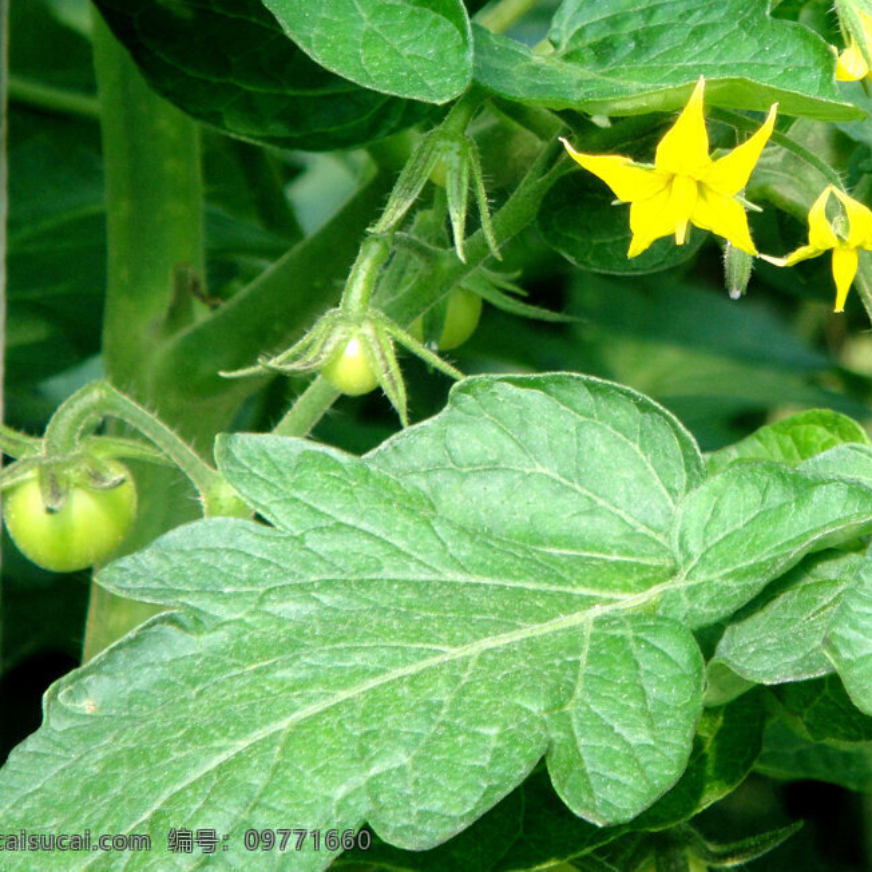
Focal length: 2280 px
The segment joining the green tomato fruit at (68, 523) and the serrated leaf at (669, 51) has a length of 13.1cm.
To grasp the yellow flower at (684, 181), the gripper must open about 2.6cm.
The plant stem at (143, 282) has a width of 1.8cm.
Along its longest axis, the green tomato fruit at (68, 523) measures 2.3cm.
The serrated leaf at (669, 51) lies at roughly 36.7cm from the camera.
